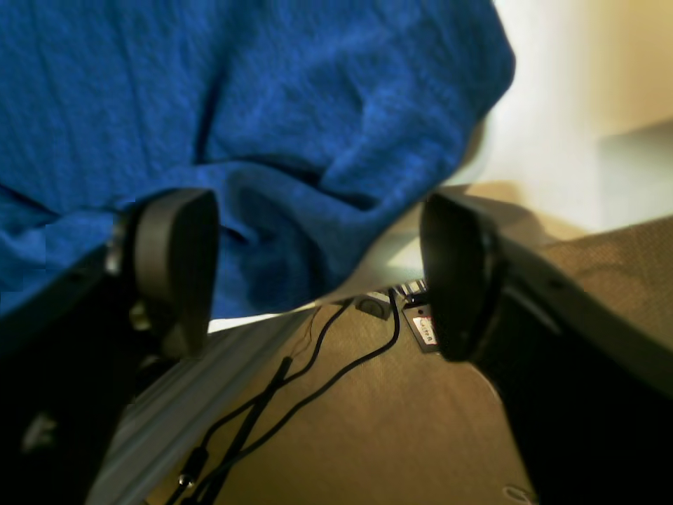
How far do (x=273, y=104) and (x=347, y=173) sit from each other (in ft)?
0.09

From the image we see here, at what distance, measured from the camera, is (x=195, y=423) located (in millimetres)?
384

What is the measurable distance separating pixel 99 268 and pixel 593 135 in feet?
0.36

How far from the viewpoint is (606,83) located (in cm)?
8.6

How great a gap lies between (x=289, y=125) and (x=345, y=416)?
4.089ft

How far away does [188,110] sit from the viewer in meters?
0.11

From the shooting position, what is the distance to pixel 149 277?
7.5 cm

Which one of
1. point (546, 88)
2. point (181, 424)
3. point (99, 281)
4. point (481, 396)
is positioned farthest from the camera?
point (481, 396)

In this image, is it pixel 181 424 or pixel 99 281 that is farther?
pixel 181 424

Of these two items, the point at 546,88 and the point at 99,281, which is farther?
the point at 546,88

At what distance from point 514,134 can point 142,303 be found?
95 mm

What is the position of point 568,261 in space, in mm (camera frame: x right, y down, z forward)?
(472, 19, 810)

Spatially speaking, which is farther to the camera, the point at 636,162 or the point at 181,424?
the point at 181,424

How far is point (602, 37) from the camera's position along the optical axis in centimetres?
8.3

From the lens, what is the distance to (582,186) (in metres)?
0.10

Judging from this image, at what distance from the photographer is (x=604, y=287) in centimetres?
80.0

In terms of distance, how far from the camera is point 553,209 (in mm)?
101

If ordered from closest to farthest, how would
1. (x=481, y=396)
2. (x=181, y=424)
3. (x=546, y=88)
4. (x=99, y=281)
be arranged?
(x=99, y=281) → (x=546, y=88) → (x=181, y=424) → (x=481, y=396)

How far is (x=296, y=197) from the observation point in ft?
0.34

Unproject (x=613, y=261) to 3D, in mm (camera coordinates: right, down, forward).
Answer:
(538, 18, 775)

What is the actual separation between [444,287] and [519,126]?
4.4 cm

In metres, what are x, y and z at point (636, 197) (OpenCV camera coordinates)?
(0.070, -0.013, 0.093)

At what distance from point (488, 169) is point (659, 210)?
0.127ft
